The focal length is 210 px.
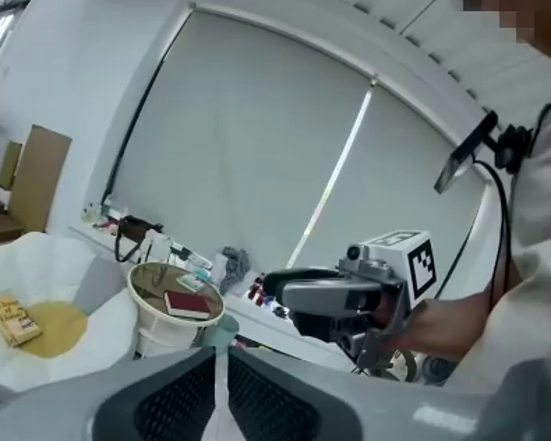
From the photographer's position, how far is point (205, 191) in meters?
1.599

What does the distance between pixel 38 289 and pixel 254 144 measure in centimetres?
169.5

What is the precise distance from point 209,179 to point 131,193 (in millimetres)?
699

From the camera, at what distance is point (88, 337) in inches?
24.28

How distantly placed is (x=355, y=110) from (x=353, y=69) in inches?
15.93

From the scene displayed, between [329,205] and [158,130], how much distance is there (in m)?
1.532

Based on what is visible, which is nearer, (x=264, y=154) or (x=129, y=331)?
(x=129, y=331)

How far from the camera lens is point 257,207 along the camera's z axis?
164.9 centimetres

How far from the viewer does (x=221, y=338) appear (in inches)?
47.20

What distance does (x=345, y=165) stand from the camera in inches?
67.19

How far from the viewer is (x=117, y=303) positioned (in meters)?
0.832

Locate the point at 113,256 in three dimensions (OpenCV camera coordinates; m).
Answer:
(-1.237, 0.253, 1.305)

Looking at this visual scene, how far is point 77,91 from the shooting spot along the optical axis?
1.182m

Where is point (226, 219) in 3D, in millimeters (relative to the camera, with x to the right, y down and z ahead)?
(-381, -9, 1628)

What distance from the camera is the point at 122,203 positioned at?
1517 mm

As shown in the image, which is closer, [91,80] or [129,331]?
[129,331]

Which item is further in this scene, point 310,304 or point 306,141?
point 306,141

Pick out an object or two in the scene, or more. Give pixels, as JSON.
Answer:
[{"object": "book", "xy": [9, 318]}]
